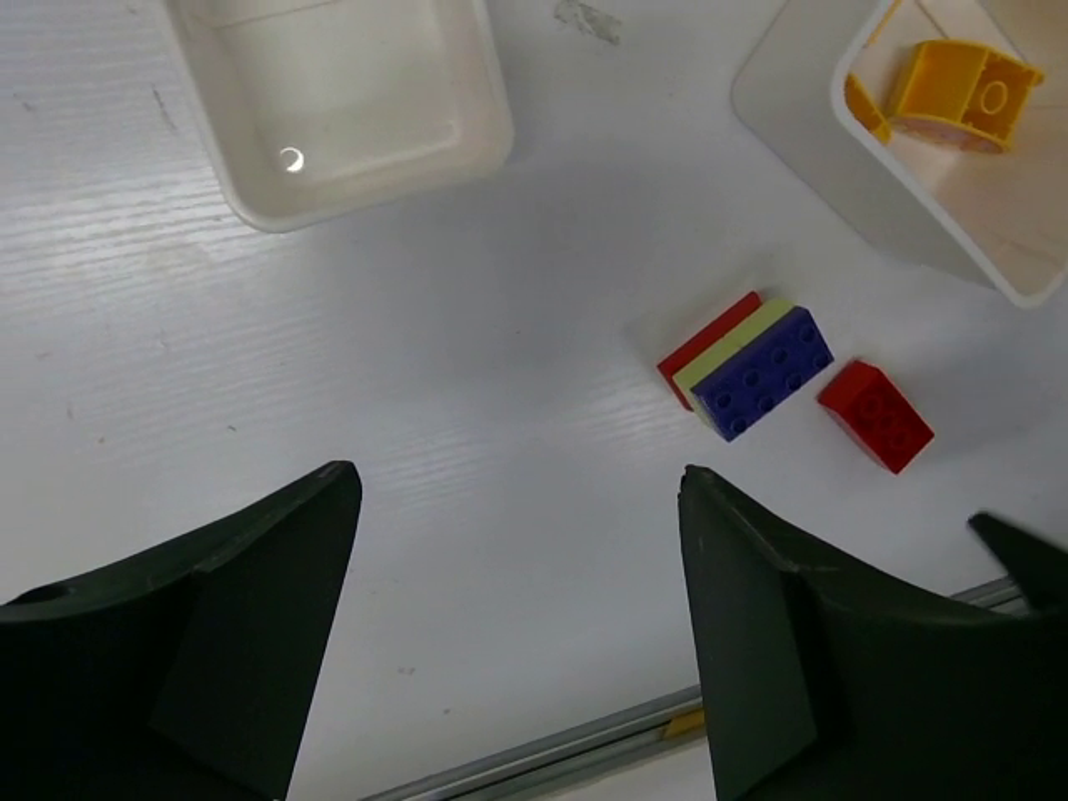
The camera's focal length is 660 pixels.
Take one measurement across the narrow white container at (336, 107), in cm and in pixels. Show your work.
Physical size: about 9.7 cm
Edge pixels: (199, 121), (492, 48)
Size in the image = sqrt((492 - 199)^2 + (121 - 48)^2) = 302 px
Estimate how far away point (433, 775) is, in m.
0.396
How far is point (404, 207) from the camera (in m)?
0.283
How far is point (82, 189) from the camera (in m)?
0.252
